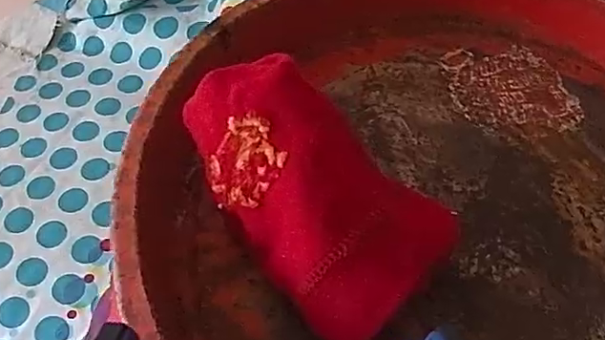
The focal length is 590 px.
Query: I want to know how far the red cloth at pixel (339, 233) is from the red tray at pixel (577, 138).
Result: 16.4 centimeters.
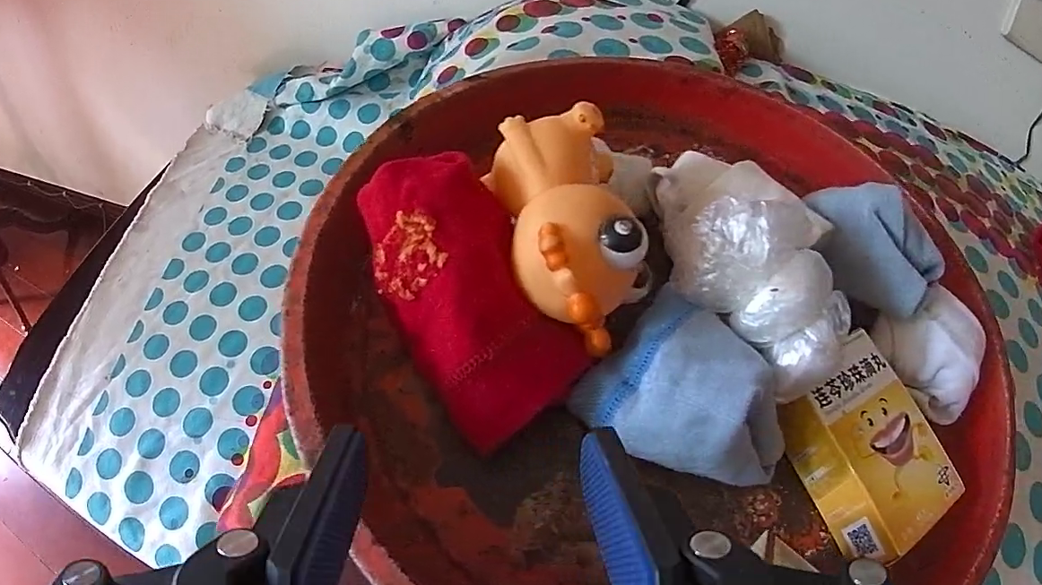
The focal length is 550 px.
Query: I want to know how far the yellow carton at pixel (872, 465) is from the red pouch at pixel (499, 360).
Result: 14.0 centimeters.
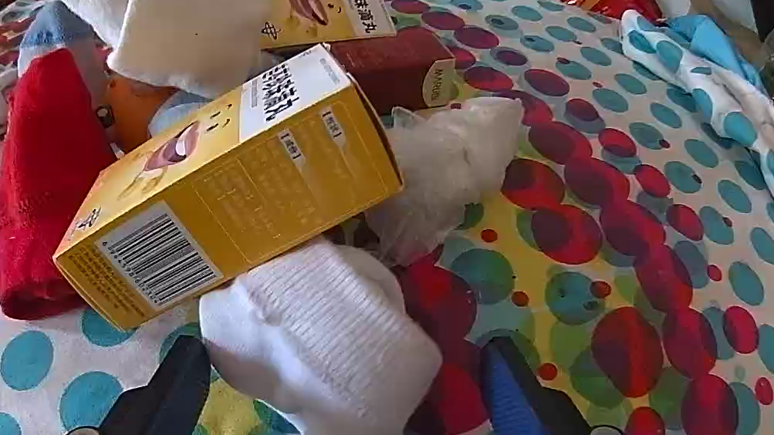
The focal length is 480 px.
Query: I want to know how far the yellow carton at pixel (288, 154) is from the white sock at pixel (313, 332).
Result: 3.9 centimeters.
